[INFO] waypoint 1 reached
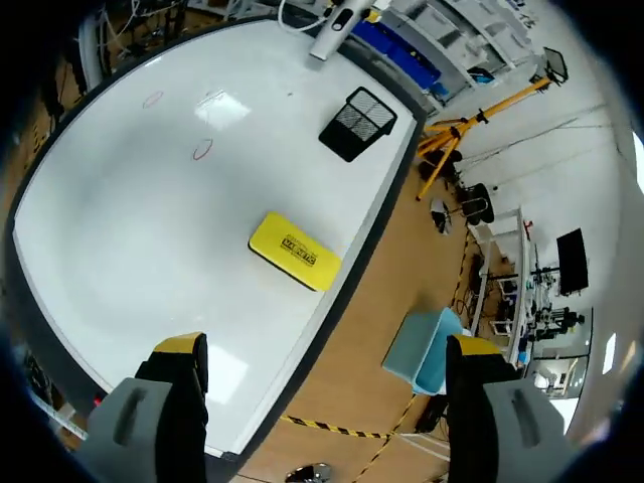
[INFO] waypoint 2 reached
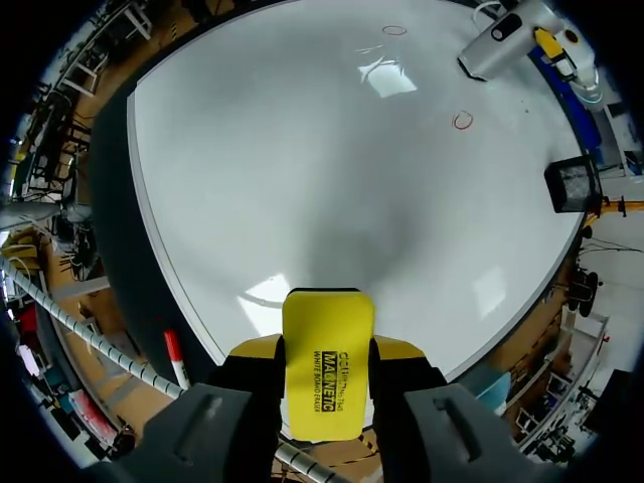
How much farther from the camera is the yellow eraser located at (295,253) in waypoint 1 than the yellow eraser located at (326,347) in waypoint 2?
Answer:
14.4 cm
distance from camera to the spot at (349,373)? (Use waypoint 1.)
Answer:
110.7 cm
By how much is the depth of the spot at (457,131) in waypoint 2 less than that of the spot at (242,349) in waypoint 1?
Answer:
4.1 cm
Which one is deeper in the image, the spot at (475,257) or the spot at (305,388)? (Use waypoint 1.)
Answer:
The spot at (475,257)
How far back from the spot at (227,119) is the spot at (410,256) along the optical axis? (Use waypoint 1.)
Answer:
124.8 cm
